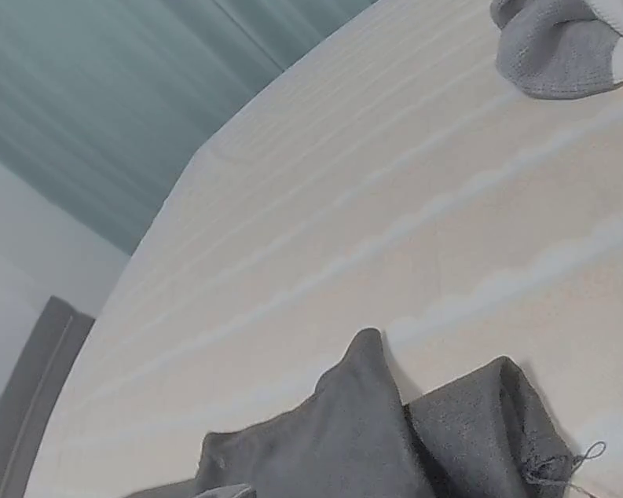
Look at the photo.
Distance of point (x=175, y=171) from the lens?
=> 204.8 centimeters.
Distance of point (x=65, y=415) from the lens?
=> 81.1 centimeters.
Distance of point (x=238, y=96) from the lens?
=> 166.8 centimeters.
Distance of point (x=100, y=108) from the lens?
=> 183.1 centimeters.
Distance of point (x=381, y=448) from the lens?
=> 15.1 centimeters.
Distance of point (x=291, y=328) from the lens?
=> 28.1 centimeters.
